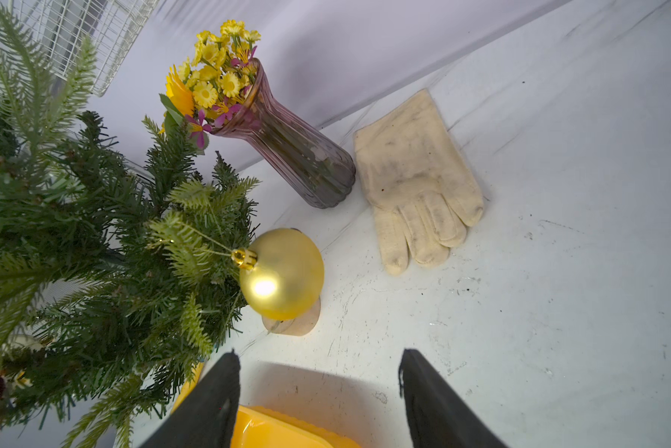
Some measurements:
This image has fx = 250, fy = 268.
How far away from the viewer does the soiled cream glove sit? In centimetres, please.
32.9
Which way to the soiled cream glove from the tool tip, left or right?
right
